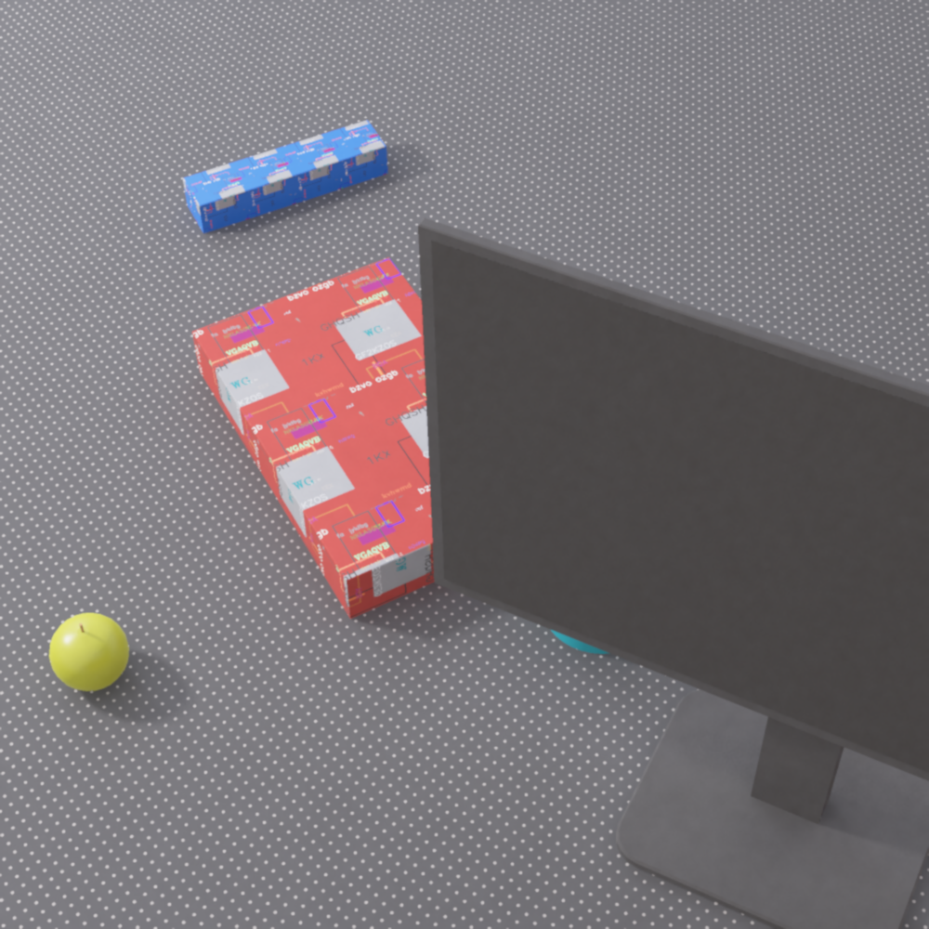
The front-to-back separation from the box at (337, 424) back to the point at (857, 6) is 0.5m.
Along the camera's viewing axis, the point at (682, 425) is 1.1m out.
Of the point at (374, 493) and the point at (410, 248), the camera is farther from the point at (410, 248).
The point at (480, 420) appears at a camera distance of 1.2m.
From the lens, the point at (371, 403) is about 1.6m away.
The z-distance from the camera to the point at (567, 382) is 1.1m.
